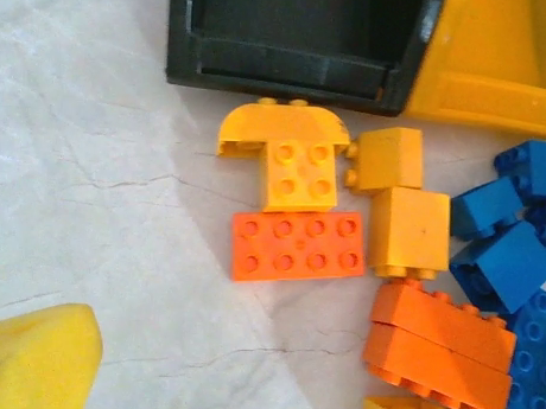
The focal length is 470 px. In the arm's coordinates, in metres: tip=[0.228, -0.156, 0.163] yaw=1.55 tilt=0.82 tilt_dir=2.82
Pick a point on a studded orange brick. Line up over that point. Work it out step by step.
Studded orange brick: pixel (427, 315)
Going straight down, the gripper lands at: (240, 317)
Gap right in the picture ~ 0.083 m
Gap up in the picture ~ 0.000 m
Picture right, in the arm's axes = (cos(yaw), sin(yaw)) = (cos(1.55), sin(1.55)) = (0.021, 1.000)
Picture up, in the arm's axes = (-sin(yaw), cos(yaw)) = (-1.000, 0.021)
Move = gap right * picture right + gap up * picture up = 0.083 * (0.021, 1.000) + 0.000 * (-1.000, 0.021) = (0.002, 0.083) m
New position = tip + move = (0.228, -0.156) + (0.002, 0.083) = (0.230, -0.073) m
Distance to move = sqrt(0.002**2 + 0.083**2) = 0.083 m
Already lined up (within 0.02 m)? 0.083 >= 0.02, so no
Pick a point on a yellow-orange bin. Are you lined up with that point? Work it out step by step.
Yellow-orange bin: pixel (544, 38)
Going straight down, the gripper lands at: (240, 317)
Gap right in the picture ~ 0.190 m
Gap up in the picture ~ 0.173 m
Picture right, in the arm's axes = (cos(yaw), sin(yaw)) = (cos(1.55), sin(1.55)) = (0.021, 1.000)
Picture up, in the arm's axes = (-sin(yaw), cos(yaw)) = (-1.000, 0.021)
Move = gap right * picture right + gap up * picture up = 0.190 * (0.021, 1.000) + 0.173 * (-1.000, 0.021) = (-0.169, 0.194) m
New position = tip + move = (0.228, -0.156) + (-0.169, 0.194) = (0.059, 0.038) m
Distance to move = sqrt((-0.169)**2 + 0.194**2) = 0.257 m
Lined up (within 0.02 m)? 0.257 >= 0.02, so no
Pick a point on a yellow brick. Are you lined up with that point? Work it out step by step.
Yellow brick: pixel (410, 221)
Going straight down, the gripper lands at: (240, 317)
Gap right in the picture ~ 0.076 m
Gap up in the picture ~ 0.044 m
Picture right, in the arm's axes = (cos(yaw), sin(yaw)) = (cos(1.55), sin(1.55)) = (0.021, 1.000)
Picture up, in the arm's axes = (-sin(yaw), cos(yaw)) = (-1.000, 0.021)
Move = gap right * picture right + gap up * picture up = 0.076 * (0.021, 1.000) + 0.044 * (-1.000, 0.021) = (-0.042, 0.077) m
New position = tip + move = (0.228, -0.156) + (-0.042, 0.077) = (0.186, -0.079) m
Distance to move = sqrt((-0.042)**2 + 0.077**2) = 0.088 m
Lined up (within 0.02 m)? 0.088 >= 0.02, so no
